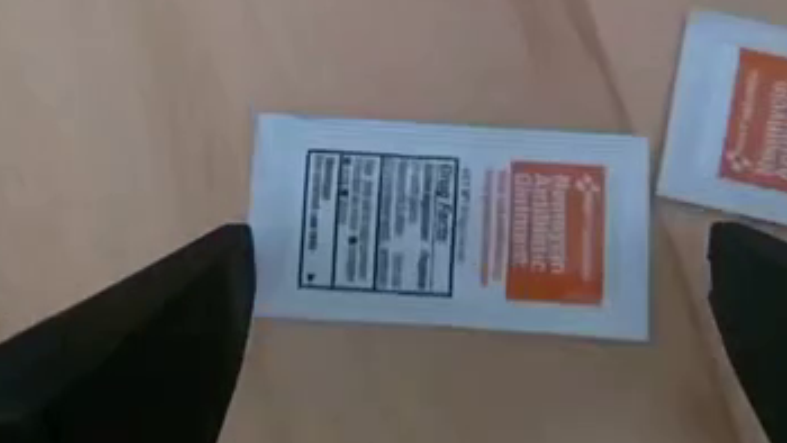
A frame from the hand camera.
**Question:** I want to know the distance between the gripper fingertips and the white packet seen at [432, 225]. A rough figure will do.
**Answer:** 1 centimeter.

